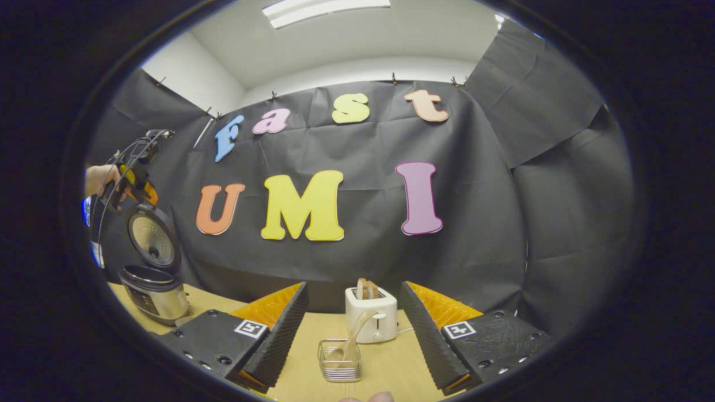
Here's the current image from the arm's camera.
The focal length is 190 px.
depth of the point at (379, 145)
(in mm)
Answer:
~784 mm
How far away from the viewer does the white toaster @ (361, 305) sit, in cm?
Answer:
~37.7 cm
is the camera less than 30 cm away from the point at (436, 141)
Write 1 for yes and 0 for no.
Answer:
0
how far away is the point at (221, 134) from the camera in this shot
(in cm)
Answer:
~100.5 cm
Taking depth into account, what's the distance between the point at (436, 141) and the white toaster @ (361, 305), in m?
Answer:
~0.756 m
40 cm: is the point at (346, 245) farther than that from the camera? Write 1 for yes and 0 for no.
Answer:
1
